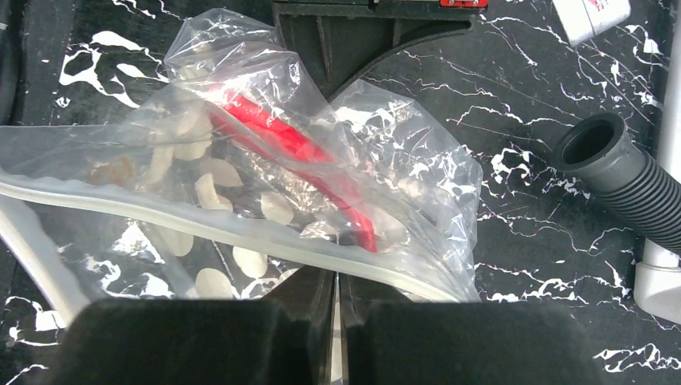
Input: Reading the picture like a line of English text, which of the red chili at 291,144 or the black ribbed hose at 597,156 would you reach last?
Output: the black ribbed hose
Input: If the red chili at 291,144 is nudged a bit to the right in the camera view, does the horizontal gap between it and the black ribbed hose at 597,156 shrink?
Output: yes
